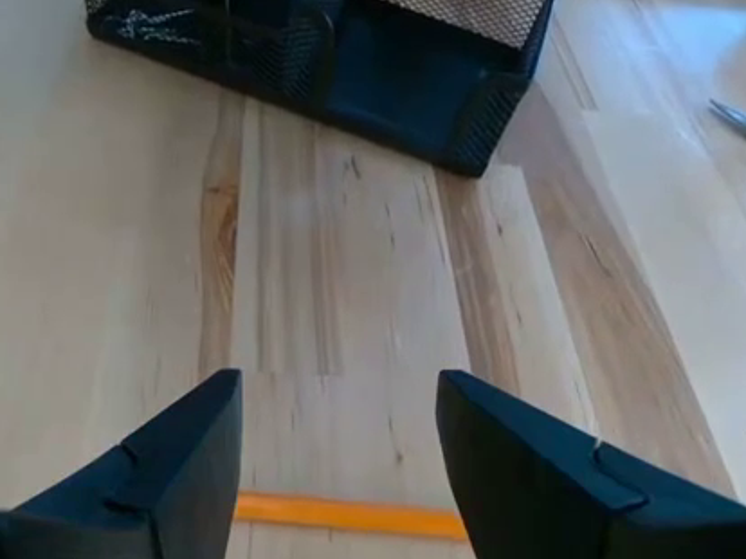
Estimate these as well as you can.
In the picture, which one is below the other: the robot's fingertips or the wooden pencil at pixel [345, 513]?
The wooden pencil at pixel [345, 513] appears below the robot's fingertips in the picture.

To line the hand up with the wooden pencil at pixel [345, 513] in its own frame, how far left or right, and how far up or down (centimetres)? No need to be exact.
Right: 1 centimetre, down: 7 centimetres.

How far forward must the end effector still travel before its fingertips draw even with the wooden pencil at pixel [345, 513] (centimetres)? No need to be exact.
About 5 centimetres.

